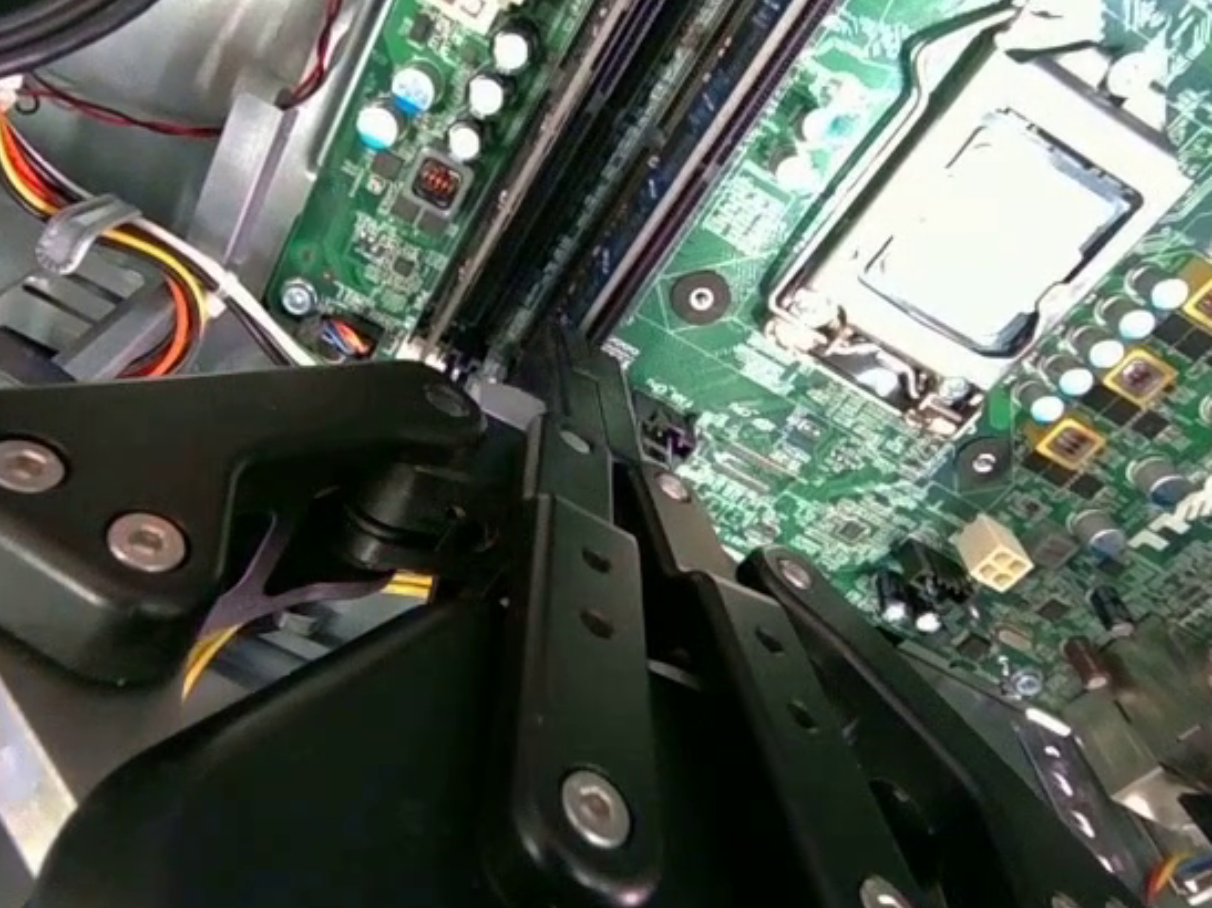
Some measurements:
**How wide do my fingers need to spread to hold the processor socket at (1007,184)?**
5.1 centimeters

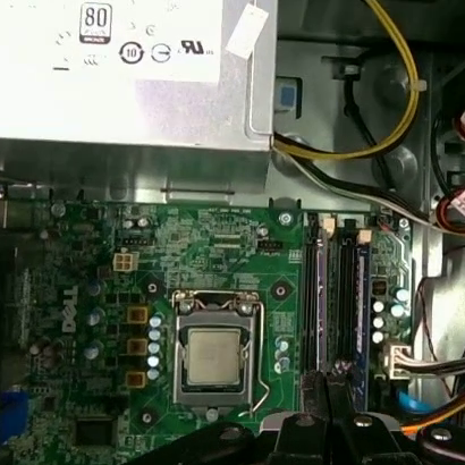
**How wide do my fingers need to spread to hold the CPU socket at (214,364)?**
4.6 centimeters

